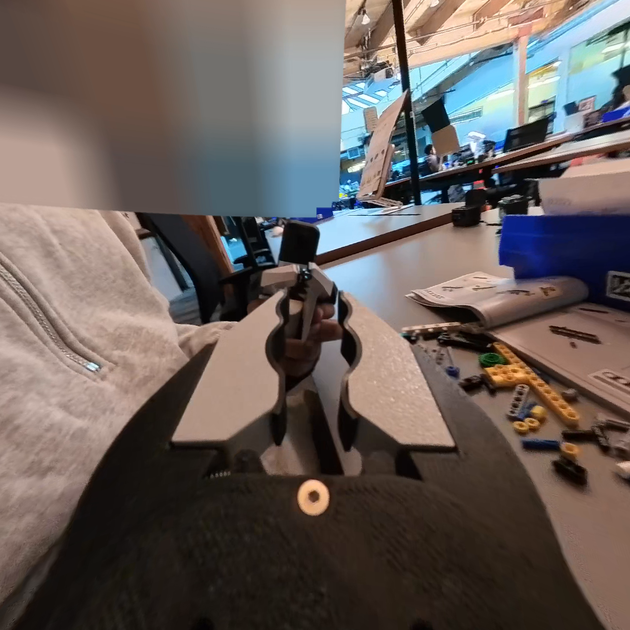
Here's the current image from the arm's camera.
Q: What's the depth to the open instruction booklet @ (494,300)?
A: roughly 0.304 m
Q: What is the depth value of the point at (556,287)?
A: roughly 0.299 m
Q: The point at (38,422) — depth?
A: roughly 0.124 m
Q: Between the open instruction booklet @ (494,300) and the point at (377,448), how far is it?
A: roughly 0.307 m
Q: Compare the point at (377,448) with the point at (563,43): which one is closer to the camera?
A: the point at (377,448)
